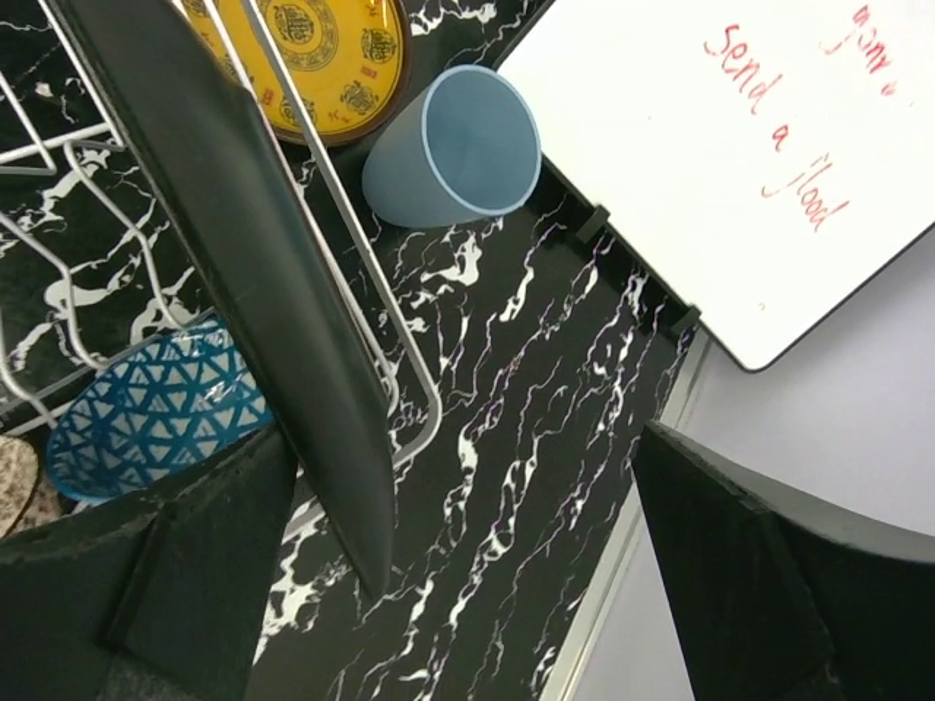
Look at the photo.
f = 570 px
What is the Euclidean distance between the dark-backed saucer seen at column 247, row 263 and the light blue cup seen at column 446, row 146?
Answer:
It comes to 27.9 cm.
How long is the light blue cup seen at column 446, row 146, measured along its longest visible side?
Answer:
Best guess, 11.2 cm.
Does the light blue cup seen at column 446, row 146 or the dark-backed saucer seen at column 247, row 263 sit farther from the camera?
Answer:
Looks like the light blue cup.
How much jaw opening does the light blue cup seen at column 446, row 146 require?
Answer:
Probably around 7.7 cm.
